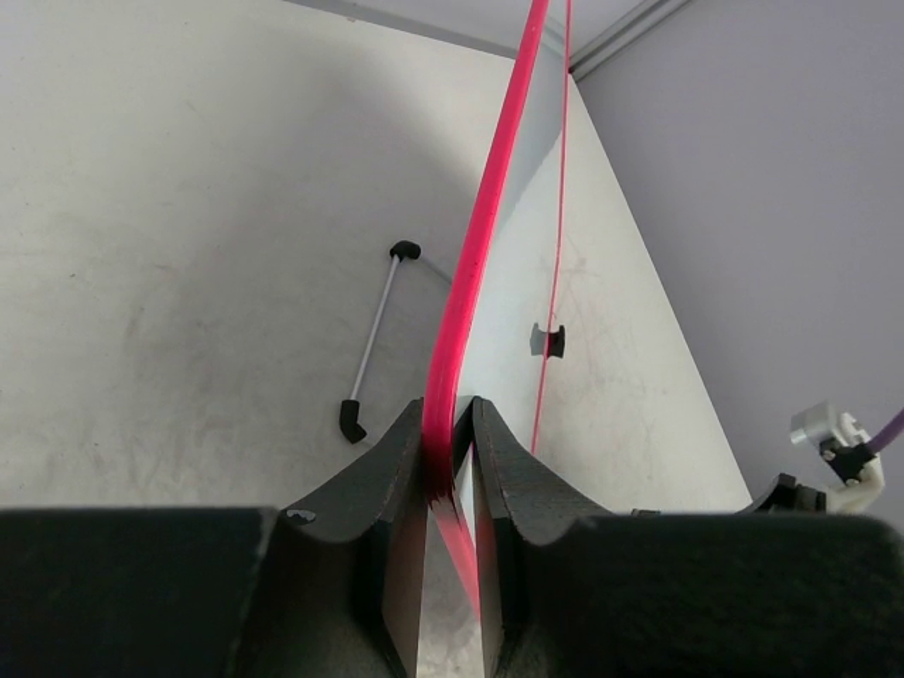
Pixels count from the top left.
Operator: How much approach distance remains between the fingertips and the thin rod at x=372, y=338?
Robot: ~15.5 centimetres.
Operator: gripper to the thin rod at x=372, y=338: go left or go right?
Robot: Left.
